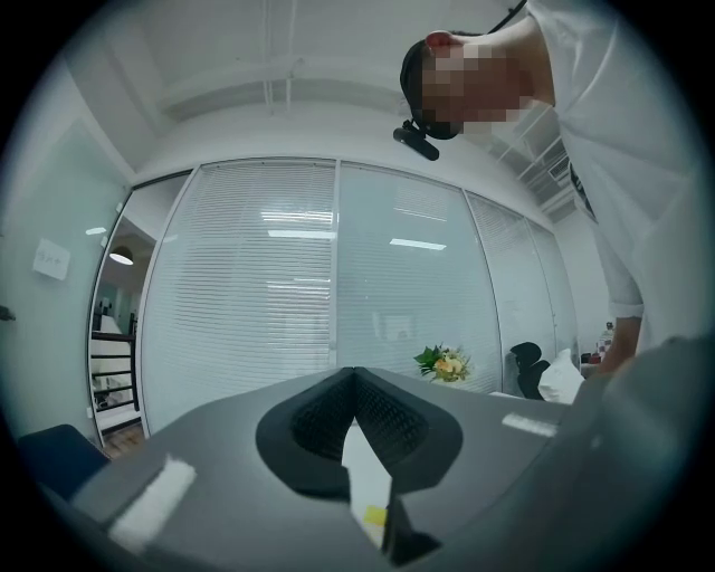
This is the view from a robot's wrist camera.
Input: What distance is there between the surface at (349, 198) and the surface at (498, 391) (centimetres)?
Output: 157.6 centimeters
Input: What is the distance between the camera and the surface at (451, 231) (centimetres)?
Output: 105.3 centimeters
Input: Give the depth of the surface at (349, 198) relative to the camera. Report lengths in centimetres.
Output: 97.6 centimeters
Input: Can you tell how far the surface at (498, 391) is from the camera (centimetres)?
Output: 79.5 centimeters
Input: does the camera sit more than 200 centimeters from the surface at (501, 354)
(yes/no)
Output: no
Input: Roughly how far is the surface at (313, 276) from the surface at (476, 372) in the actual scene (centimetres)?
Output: 107.1 centimeters
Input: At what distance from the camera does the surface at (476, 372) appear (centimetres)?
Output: 80.8 centimeters
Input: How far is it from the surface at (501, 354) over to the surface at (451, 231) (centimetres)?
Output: 89.8 centimeters
